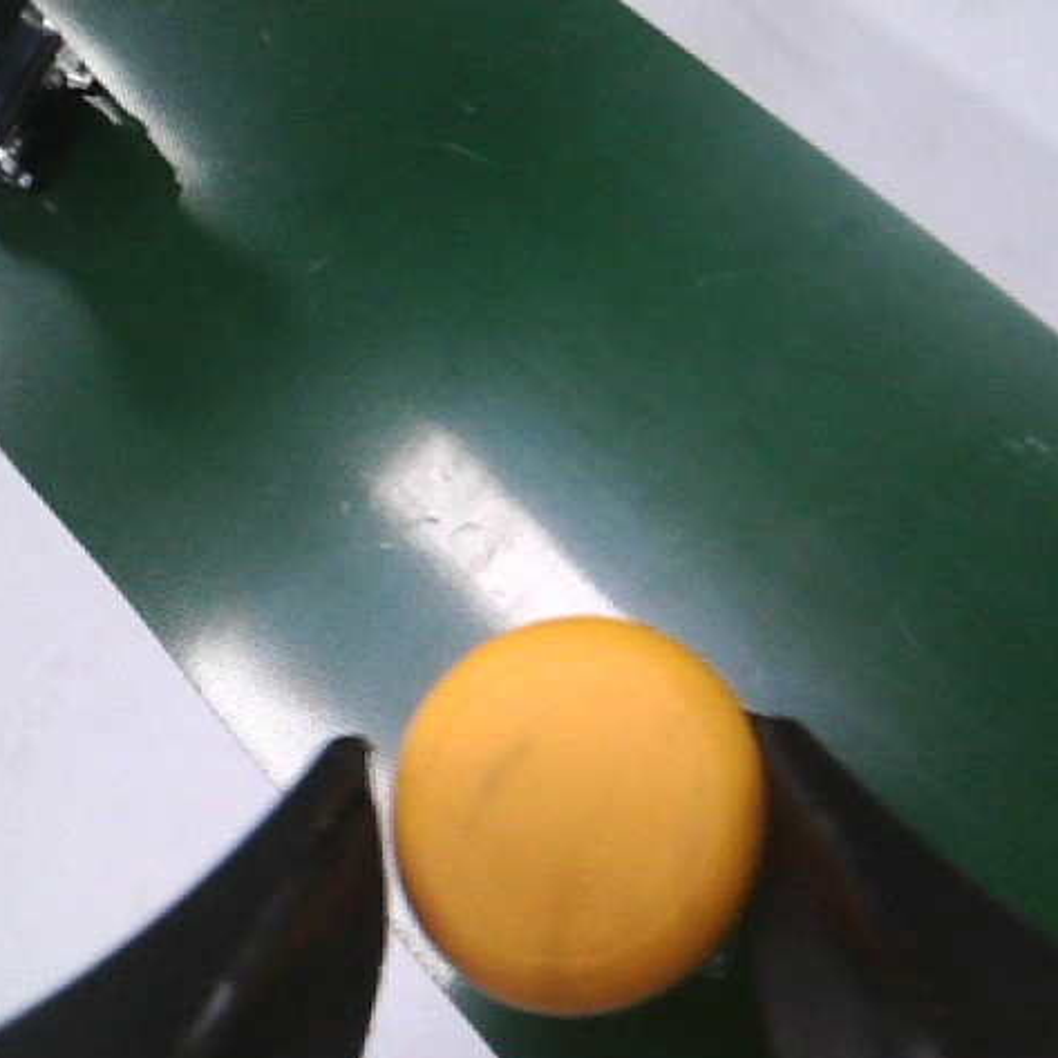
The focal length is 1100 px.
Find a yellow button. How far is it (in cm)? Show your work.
Position in the image: (582, 777)
Edges: (580, 618), (580, 1014)
Size in pixels = 1014 - 618 = 396 px
Actual size ~ 3.6 cm
Distance = focal length * actual size / size in pixels = 1100 * 3.6 / 396 = 10.0 cm
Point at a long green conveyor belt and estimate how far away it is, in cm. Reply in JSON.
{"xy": [448, 323], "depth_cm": 20.5}
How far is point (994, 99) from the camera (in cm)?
27.5
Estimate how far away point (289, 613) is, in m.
0.195
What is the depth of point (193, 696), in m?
0.268
